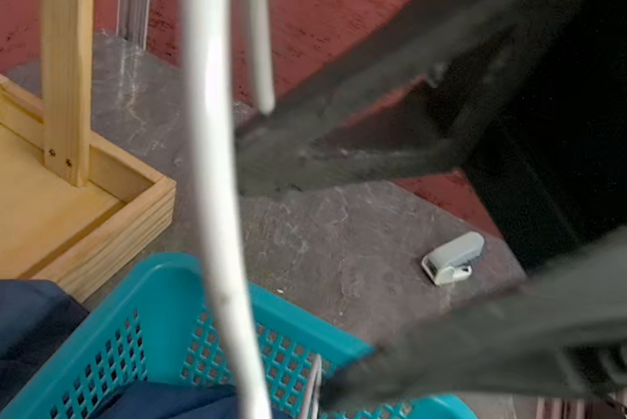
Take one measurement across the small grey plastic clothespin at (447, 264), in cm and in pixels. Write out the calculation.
Real span ≈ 7.1 cm
Endpoints: (427, 276), (484, 245)
Apparent span = √((484 − 427)² + (276 − 245)²) = 65 px
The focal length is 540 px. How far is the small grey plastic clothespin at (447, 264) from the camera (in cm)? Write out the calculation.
Depth = focal length × real span ÷ apparent span = 540 × 7.1 ÷ 65 = 59.0 cm
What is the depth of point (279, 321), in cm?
38.8
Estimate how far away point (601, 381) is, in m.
0.111
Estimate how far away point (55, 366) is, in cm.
31.5
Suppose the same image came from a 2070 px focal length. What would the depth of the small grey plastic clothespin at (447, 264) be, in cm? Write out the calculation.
Depth = focal length × real span ÷ apparent span = 2070 × 7.1 ÷ 65 = 226.1 cm
